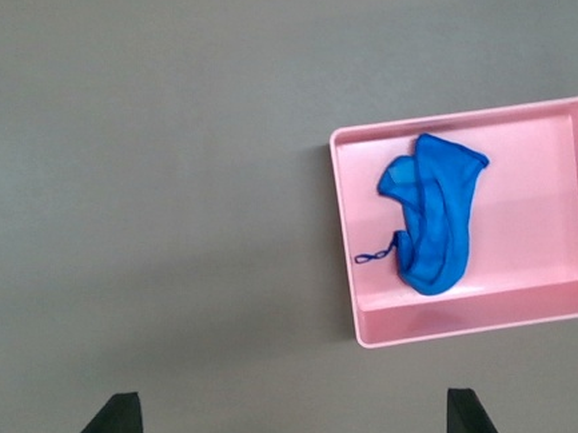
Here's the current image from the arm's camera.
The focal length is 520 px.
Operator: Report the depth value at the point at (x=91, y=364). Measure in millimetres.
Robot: Around 686 mm.
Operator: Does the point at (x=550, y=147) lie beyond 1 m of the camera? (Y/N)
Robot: N.
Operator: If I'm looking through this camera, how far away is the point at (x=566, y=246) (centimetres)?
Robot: Around 63.6 cm.
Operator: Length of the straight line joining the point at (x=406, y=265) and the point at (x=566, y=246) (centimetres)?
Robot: Around 21.5 cm.
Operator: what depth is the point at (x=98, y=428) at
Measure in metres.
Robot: Around 0.131 m.
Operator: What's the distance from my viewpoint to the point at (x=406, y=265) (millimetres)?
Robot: Around 620 mm.
